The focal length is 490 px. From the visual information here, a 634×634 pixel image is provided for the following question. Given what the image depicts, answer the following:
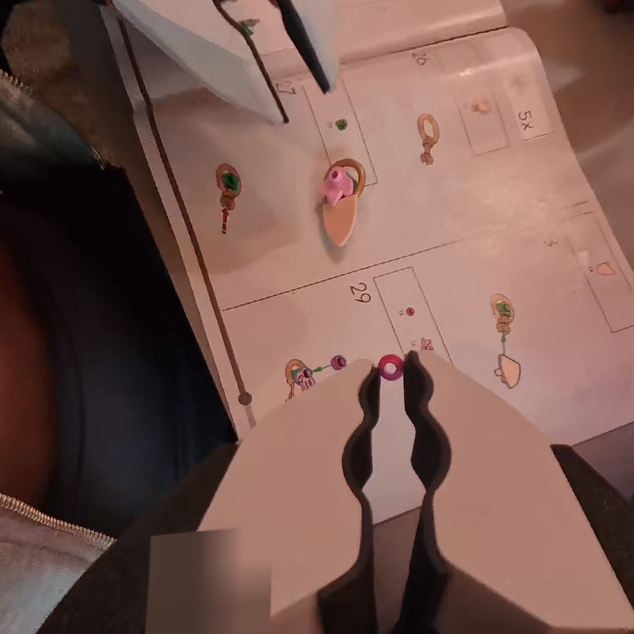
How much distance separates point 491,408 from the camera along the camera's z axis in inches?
3.83

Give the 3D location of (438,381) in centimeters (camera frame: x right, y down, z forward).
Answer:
(2.9, 1.6, 10.8)

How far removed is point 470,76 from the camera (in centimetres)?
23.6

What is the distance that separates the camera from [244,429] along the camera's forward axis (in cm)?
18.3

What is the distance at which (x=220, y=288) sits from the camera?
20.7 centimetres

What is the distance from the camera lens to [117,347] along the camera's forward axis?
0.264 meters

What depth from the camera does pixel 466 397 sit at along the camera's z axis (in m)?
0.102

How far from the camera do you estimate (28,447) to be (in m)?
0.208

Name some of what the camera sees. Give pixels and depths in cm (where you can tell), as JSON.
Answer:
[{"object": "booklet", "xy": [480, 229], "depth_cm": 20.9}, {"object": "tiny magenta round stud", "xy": [390, 367]}]

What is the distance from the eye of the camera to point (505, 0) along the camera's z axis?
259mm
